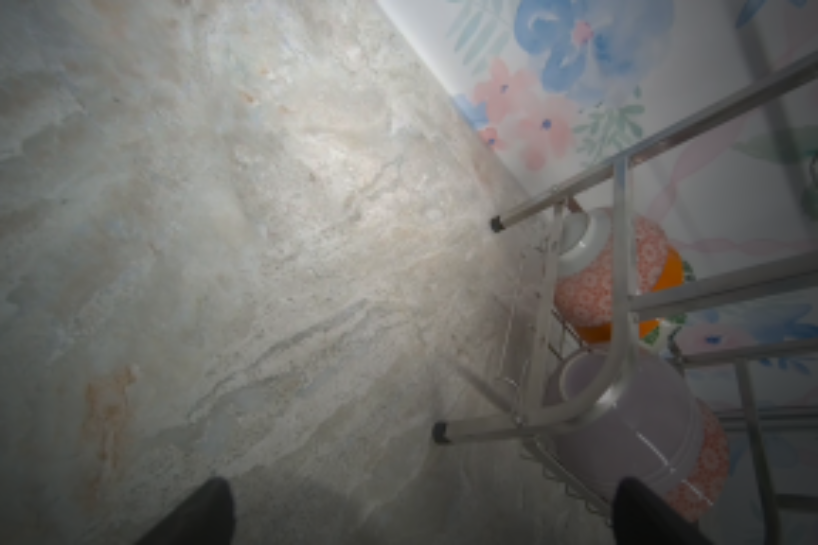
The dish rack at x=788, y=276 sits 19.8 cm from the camera.
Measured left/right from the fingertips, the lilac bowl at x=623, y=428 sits 13.6 cm to the right.
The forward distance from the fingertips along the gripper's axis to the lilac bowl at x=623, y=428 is 13.4 cm.
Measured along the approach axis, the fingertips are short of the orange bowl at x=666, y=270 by 24.1 cm.
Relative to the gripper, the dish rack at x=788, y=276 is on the right.
